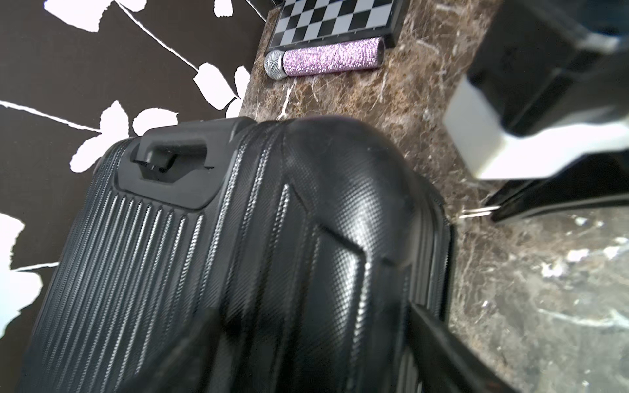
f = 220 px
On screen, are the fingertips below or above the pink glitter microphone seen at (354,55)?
below
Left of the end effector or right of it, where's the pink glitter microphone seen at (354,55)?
right
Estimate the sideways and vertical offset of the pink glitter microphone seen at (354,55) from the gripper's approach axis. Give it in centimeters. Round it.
right 7; up 11
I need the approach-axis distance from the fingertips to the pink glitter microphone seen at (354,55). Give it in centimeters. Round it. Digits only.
33
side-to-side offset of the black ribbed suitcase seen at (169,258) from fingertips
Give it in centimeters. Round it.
left 9
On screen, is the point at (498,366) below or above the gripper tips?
below
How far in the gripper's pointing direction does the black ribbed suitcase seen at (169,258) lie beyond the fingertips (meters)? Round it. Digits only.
0.05
